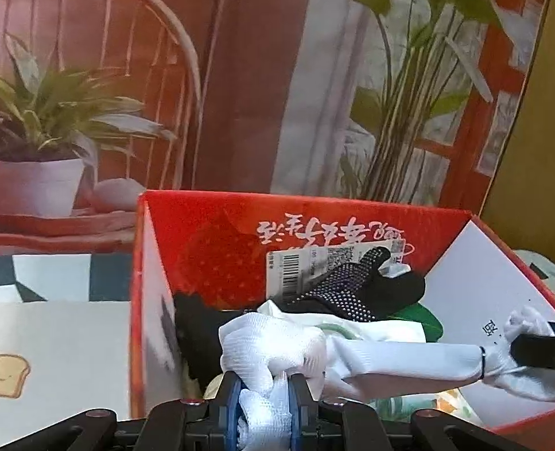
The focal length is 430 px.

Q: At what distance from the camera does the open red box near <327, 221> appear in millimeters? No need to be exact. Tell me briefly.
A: Looks like 373 mm.
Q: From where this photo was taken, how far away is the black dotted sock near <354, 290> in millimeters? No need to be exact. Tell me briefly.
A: Around 324 mm.
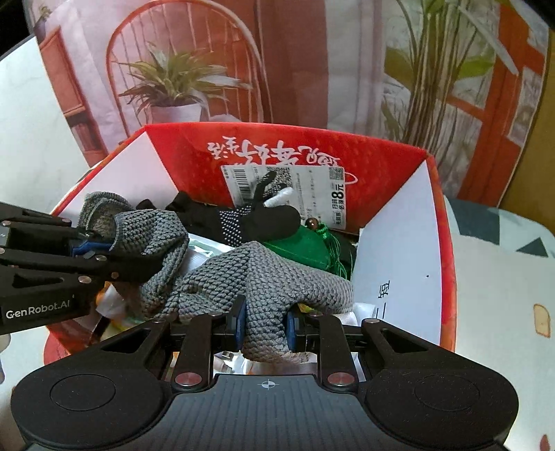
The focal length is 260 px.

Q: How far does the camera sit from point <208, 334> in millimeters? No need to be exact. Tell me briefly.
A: It's 78 mm away.
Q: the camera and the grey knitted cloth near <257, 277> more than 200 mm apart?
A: no
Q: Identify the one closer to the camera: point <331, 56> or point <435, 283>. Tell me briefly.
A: Point <435, 283>, it seems.
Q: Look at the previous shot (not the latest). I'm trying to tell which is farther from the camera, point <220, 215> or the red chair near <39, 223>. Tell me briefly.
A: It would be the red chair near <39, 223>.
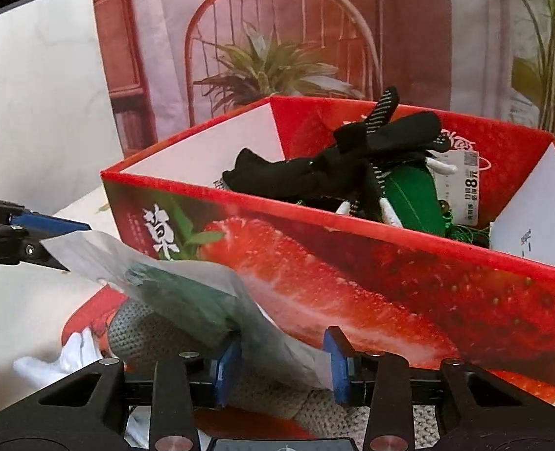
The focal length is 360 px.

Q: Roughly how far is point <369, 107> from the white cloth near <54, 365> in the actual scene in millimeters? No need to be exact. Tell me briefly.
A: Just about 374 mm.
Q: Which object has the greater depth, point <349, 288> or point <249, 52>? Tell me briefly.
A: Point <249, 52>.
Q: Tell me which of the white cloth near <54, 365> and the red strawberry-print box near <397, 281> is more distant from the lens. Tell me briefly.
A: Looks like the white cloth.
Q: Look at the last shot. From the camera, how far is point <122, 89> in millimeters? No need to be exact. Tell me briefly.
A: It's roughly 876 mm from the lens.
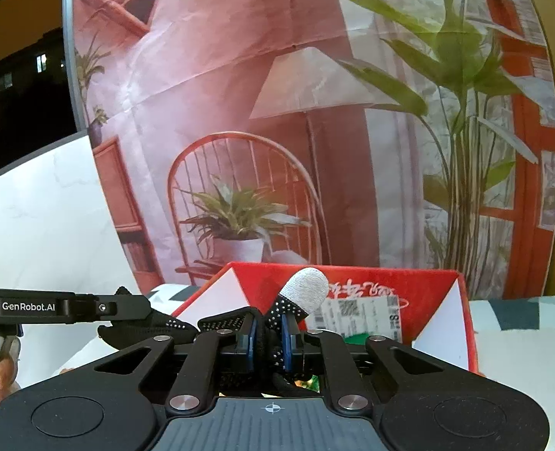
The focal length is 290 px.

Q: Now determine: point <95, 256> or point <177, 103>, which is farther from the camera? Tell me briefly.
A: Point <95, 256>, I'd say.
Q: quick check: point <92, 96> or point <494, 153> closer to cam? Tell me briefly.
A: The nearer one is point <494, 153>.
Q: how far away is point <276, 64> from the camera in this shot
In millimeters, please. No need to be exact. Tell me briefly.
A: Looks like 501 mm.
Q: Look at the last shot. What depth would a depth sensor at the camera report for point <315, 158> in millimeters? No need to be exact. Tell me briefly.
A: I'd say 553 mm.
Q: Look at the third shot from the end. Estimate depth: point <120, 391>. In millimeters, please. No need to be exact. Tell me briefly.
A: Roughly 46 mm from the viewpoint.
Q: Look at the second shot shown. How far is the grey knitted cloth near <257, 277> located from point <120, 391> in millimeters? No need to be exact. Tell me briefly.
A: ~90 mm
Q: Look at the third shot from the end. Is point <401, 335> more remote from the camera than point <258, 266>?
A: no
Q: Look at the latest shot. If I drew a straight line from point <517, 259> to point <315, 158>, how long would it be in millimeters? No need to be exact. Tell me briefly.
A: Roughly 481 mm in a straight line.
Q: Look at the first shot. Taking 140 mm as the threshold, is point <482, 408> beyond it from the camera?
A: yes
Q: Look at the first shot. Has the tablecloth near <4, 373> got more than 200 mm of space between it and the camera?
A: yes
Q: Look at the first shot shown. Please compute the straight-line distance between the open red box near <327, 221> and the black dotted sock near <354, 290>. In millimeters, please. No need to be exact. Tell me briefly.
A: I get 74 mm.
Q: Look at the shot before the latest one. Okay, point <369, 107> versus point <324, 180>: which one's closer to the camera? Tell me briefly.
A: Point <324, 180>, by the look of it.
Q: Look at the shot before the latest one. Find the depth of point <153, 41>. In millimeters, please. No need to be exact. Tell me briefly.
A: Around 745 mm.
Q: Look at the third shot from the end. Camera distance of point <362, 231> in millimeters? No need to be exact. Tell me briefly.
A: I'd say 263 mm.
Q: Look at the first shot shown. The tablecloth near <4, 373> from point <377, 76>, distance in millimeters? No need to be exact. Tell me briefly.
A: Roughly 575 mm in a straight line.
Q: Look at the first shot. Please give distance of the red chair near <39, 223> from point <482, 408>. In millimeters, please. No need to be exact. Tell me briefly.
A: Close to 573 mm.
